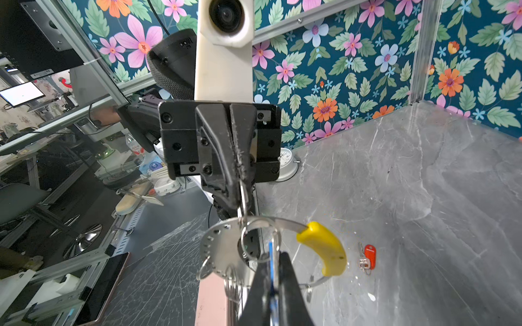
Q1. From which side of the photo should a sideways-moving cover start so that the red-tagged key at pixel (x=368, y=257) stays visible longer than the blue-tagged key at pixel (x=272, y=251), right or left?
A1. Left

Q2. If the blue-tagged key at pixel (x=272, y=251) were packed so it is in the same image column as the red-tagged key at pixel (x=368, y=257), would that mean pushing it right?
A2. Yes

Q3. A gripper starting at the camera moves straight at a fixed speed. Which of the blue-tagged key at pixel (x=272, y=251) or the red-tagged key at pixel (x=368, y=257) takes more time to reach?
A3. The red-tagged key

